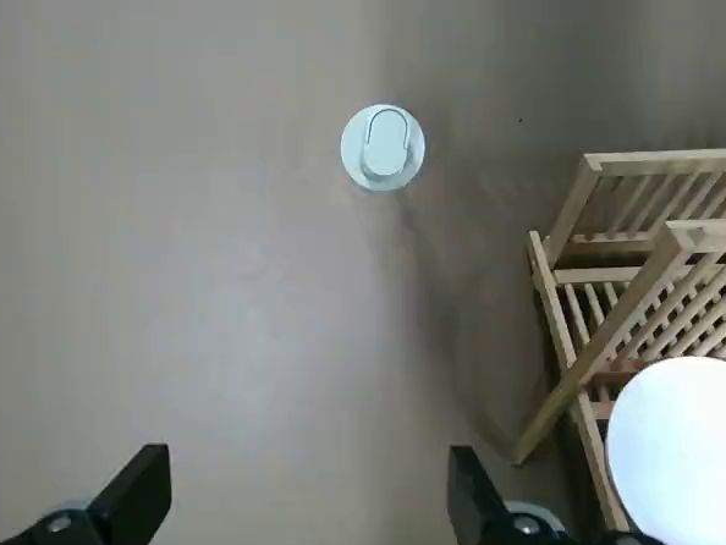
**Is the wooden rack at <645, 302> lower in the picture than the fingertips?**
No

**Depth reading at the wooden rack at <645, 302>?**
0.333 m

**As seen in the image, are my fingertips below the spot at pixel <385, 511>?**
No

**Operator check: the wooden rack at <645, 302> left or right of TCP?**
Right

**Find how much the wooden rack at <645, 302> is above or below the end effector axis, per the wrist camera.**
Up 0.026 m

